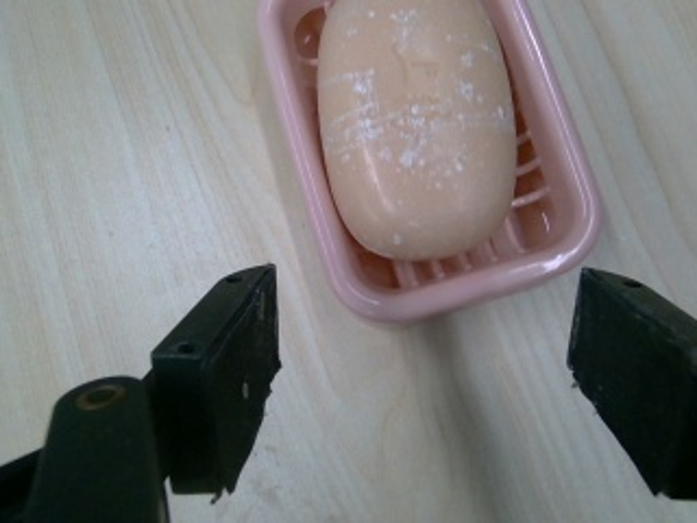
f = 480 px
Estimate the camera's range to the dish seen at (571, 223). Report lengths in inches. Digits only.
5.5

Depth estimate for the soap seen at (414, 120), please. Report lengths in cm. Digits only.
13.3

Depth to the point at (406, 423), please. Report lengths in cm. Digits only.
16.5

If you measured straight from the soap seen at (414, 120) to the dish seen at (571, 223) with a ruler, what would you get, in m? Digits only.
0.057

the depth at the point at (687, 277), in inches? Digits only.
6.4

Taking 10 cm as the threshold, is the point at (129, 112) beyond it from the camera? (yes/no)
yes

